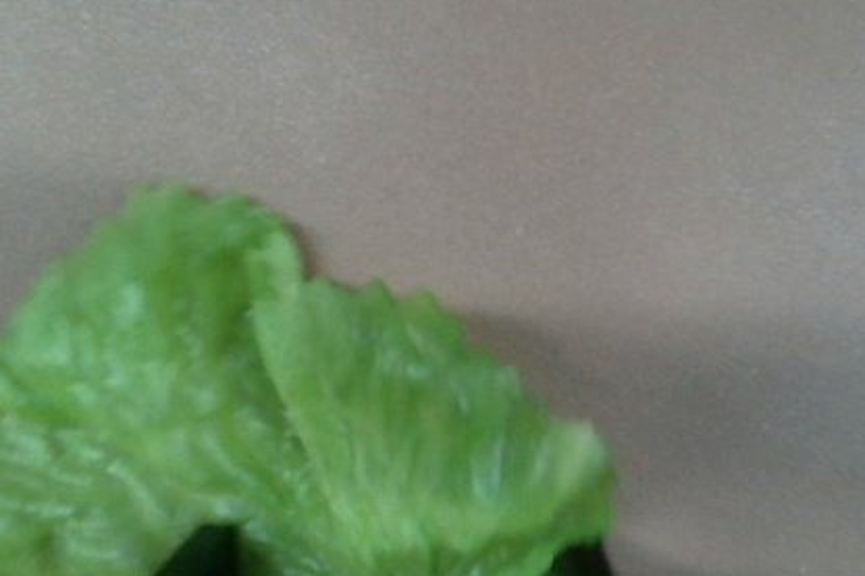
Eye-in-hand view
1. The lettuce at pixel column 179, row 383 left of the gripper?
Yes.
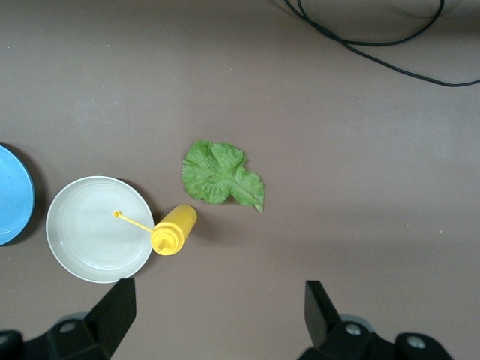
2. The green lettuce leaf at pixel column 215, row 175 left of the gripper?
Yes.
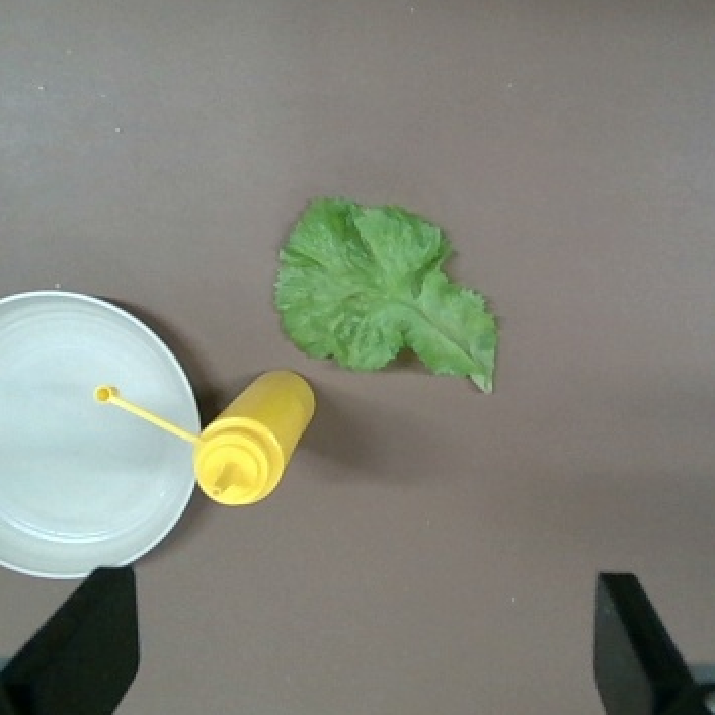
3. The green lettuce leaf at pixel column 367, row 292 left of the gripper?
Yes.
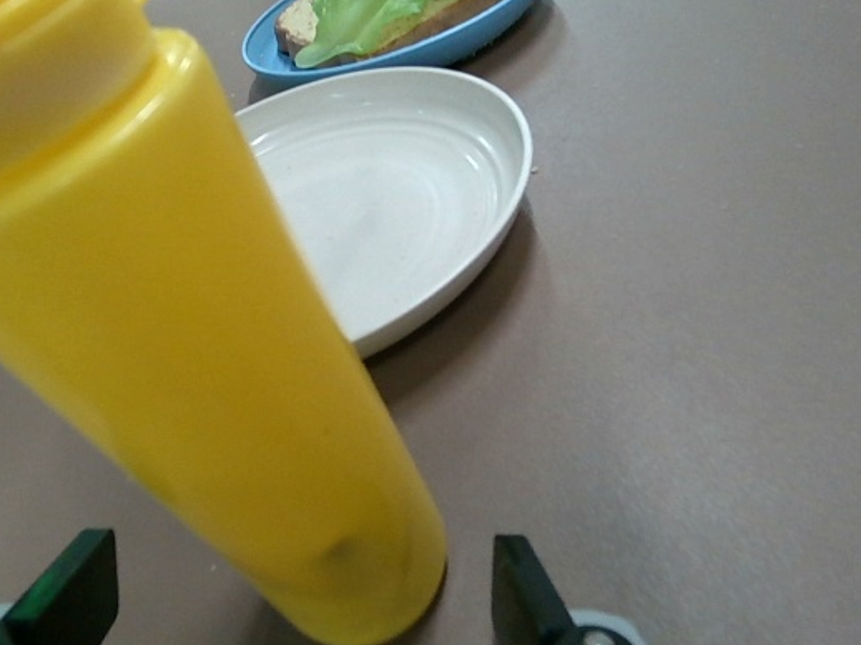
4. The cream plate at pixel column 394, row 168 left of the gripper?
No.
